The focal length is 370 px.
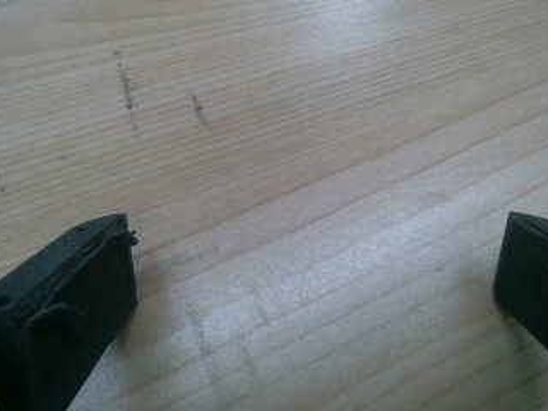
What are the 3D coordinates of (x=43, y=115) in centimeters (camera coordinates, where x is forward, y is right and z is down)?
(12.4, -7.7, -3.0)

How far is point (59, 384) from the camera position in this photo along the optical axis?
6.1cm

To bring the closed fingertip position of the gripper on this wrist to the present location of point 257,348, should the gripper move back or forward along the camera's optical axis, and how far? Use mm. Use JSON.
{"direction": "back", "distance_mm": 22}

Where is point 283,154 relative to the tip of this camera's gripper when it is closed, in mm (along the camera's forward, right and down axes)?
(3, -7, -23)

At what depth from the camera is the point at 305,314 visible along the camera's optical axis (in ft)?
0.312

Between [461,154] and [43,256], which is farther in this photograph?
[461,154]

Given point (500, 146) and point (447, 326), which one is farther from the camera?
point (500, 146)

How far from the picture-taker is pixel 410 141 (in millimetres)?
119

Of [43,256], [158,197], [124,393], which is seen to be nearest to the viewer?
[43,256]

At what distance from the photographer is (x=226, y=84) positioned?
0.426 feet

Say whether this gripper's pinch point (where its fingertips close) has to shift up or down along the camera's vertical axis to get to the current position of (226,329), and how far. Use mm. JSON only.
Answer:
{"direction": "down", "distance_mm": 24}

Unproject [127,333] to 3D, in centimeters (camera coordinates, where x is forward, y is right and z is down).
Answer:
(9.3, -3.7, 3.2)

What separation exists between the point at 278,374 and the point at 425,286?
44 mm

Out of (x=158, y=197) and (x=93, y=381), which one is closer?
(x=93, y=381)

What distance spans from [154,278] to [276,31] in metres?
0.101

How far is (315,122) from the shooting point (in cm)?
12.3

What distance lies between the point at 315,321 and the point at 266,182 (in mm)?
43

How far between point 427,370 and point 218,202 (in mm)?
70

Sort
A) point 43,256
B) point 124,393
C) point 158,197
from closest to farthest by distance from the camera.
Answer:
point 43,256, point 124,393, point 158,197

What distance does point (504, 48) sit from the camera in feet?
0.454

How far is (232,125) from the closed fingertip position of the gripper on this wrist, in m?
0.042

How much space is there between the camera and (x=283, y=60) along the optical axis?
0.135m

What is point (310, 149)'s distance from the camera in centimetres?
11.8

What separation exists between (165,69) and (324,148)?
0.065 meters

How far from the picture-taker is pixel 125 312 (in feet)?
0.295

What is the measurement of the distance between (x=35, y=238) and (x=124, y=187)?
2.8 cm

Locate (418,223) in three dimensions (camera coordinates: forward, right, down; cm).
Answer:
(10.7, 4.2, 0.5)
